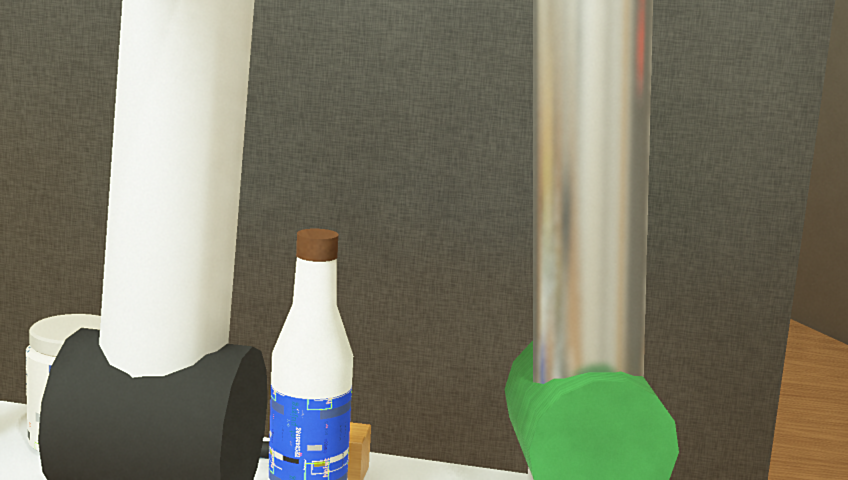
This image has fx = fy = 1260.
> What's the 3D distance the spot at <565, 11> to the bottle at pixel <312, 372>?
It comes to 31.8 centimetres.
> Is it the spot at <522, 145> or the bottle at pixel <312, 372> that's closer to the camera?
The bottle at pixel <312, 372>, by the look of it.
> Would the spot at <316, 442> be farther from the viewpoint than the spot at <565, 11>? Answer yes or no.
yes
